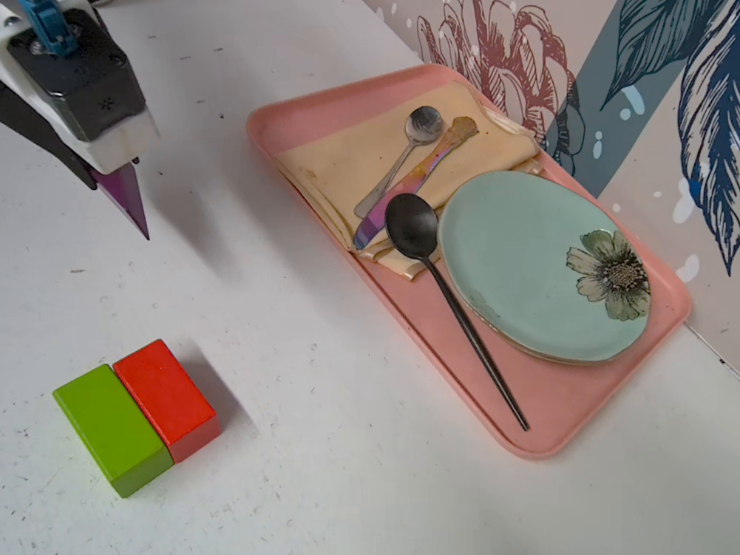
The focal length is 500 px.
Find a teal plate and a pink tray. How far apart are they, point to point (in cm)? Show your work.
Teal plate: at (543, 263), depth ≈ 44.8 cm
Pink tray: at (562, 395), depth ≈ 38.7 cm
Difference in the image plane ≈ 10.3 cm
Depth difference = 44.8 - 38.7 = 6.1 cm
Straight-line distance = √(difference in the image plane² + depth difference²) = √(10.3² + 6.1²) = 12.0 cm
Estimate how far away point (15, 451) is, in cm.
27.5
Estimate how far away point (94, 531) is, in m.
0.265
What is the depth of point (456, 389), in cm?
36.5
